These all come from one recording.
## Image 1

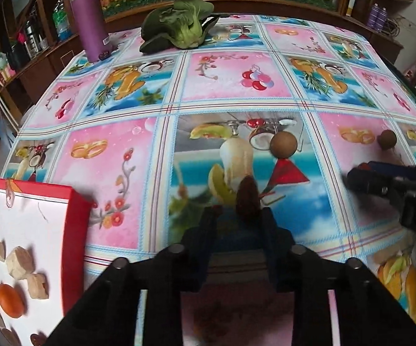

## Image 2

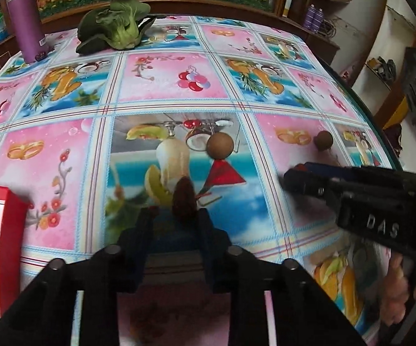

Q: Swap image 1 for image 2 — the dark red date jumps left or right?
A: left
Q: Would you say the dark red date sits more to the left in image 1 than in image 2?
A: no
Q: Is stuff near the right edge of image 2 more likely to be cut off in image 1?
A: yes
